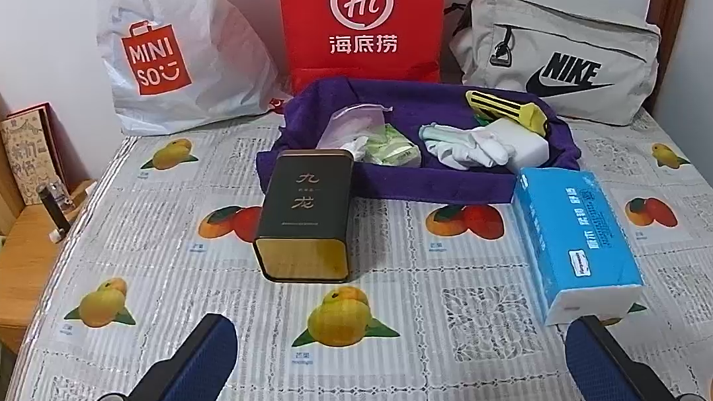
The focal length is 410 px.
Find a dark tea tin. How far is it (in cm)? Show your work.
Position in the image: (306, 224)
Endpoints: (260, 214), (348, 217)
Size in pixels = √((348 - 260)² + (217 - 214)²) = 88 px
Real size ≈ 7.7 cm
Depth = focal length × real size / size in pixels = 410 × 7.7 / 88 = 35.9 cm
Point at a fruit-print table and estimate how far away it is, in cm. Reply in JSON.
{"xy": [369, 380], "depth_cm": 29.3}
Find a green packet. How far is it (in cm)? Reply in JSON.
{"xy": [392, 145], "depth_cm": 46.5}
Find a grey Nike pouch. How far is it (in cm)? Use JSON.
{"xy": [561, 59], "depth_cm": 54.7}
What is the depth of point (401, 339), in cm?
32.2
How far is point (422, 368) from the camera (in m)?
0.303
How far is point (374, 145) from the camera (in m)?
0.468
